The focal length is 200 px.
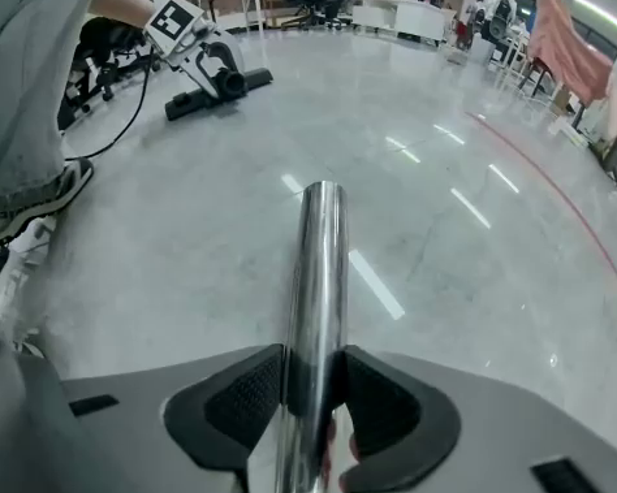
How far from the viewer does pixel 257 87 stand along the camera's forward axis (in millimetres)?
388

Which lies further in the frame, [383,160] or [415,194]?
[383,160]

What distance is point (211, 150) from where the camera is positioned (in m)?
0.259

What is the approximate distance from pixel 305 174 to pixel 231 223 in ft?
0.324

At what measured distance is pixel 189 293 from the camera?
6.13 inches

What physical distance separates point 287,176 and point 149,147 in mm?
303

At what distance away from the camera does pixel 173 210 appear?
0.205 m

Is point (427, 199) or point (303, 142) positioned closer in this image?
point (427, 199)

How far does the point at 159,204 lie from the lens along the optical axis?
21.1cm

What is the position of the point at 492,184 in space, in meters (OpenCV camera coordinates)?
(0.263, -0.092, 0.211)

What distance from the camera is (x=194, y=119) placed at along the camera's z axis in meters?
0.326

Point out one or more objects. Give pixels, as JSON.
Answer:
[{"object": "wand", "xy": [318, 298]}]

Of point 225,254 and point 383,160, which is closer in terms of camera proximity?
point 225,254

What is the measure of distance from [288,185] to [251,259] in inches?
3.68

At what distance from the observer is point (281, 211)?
194 mm

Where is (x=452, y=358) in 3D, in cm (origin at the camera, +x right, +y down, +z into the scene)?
(11.2, 8.8, 11.9)

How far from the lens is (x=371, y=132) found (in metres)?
0.265

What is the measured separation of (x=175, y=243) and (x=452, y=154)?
1.262 feet
